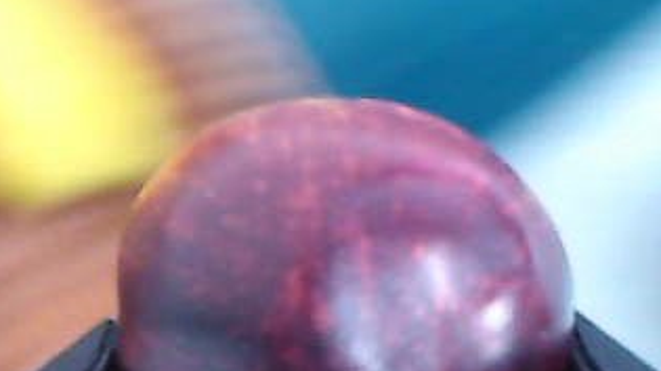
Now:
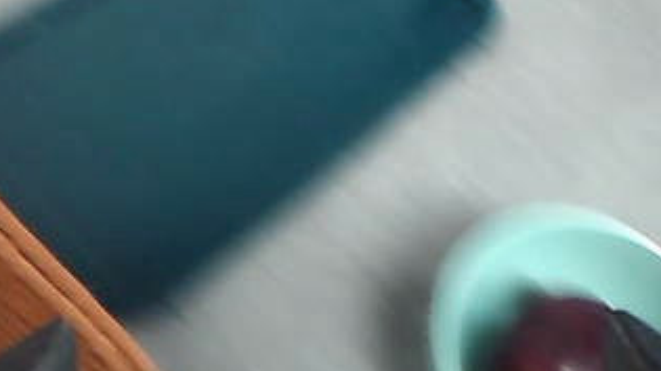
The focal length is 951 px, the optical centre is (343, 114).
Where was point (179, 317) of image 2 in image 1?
hidden
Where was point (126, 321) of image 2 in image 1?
hidden
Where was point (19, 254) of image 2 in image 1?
hidden
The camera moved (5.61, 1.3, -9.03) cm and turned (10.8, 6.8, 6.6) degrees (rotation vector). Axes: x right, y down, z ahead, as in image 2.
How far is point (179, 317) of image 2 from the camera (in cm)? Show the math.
In image 1: hidden, so can't triangulate
Depth by eye ≈ 39.8 cm
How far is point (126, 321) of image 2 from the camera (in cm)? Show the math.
In image 1: hidden, so can't triangulate
Depth by eye ≈ 39.2 cm
